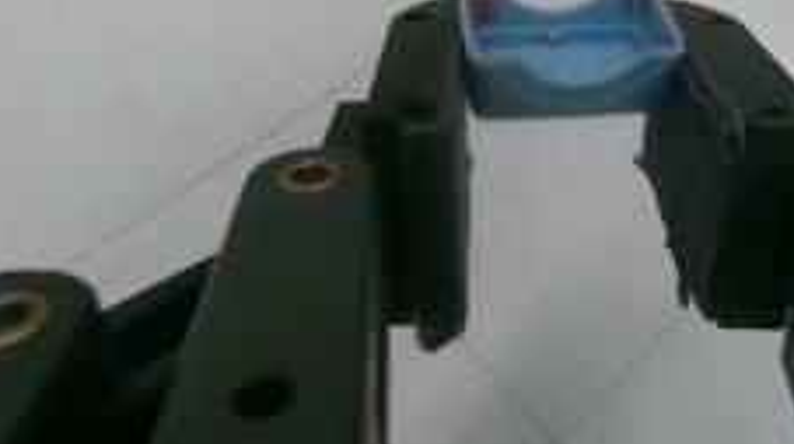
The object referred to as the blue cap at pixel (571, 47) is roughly 24mm long.
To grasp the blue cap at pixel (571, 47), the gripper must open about 12mm.
